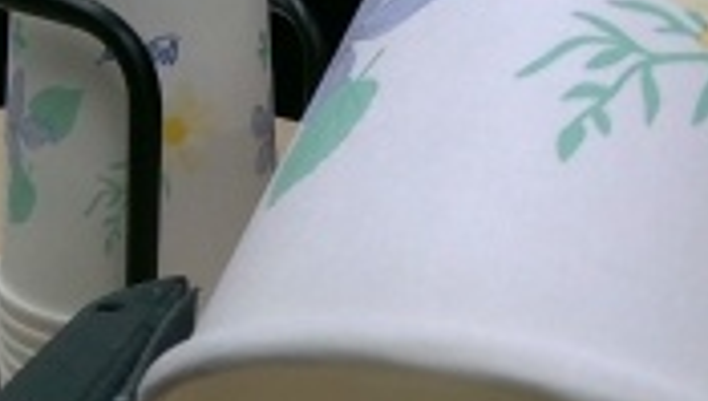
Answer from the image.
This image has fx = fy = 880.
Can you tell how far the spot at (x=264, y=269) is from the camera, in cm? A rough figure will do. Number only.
7
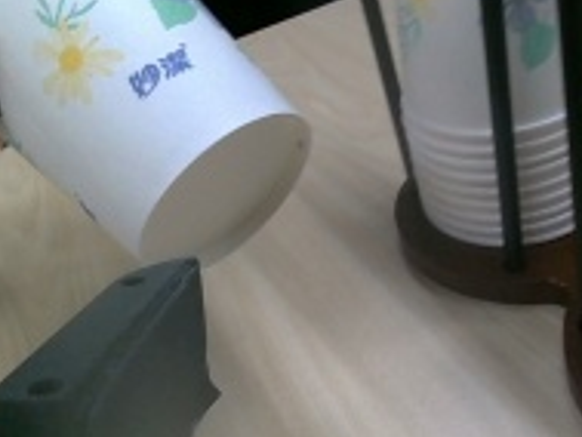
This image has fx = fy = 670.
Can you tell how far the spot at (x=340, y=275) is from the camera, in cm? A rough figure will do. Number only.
26
